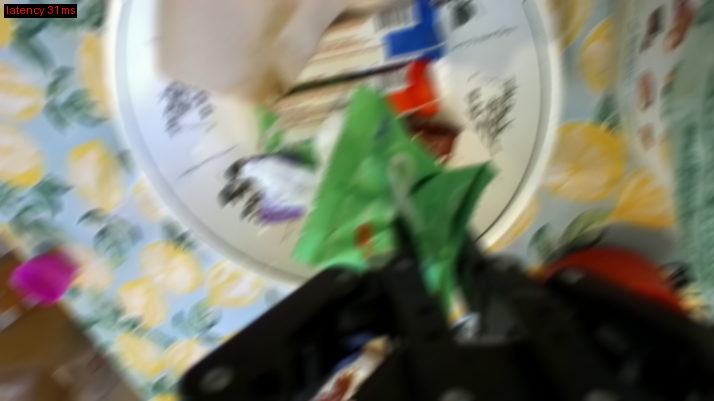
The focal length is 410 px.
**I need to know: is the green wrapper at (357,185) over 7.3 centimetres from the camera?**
Yep.

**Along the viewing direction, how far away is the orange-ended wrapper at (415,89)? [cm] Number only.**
31.8

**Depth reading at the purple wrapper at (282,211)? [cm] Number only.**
39.3

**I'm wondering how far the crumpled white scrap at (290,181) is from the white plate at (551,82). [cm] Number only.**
21.2

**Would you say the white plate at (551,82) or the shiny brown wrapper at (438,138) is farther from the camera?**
shiny brown wrapper

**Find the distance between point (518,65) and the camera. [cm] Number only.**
28.5

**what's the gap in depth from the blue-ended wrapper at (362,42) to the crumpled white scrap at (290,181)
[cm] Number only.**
5.0

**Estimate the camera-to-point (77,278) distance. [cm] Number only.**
52.2

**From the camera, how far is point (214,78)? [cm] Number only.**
31.8

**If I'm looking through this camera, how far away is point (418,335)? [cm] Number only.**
8.9

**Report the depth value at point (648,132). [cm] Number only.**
25.0

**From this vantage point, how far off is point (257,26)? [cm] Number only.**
29.2

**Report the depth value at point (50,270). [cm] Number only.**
47.8

